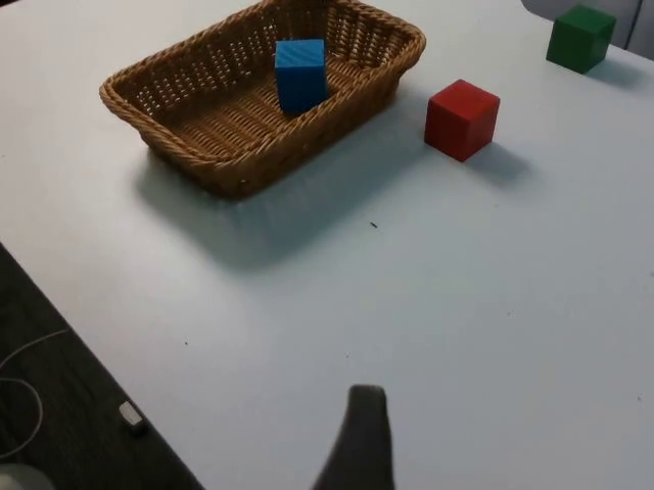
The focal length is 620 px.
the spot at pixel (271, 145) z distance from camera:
52.6 cm
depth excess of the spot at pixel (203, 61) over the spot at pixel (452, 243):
12.5 cm
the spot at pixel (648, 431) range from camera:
41.4 cm
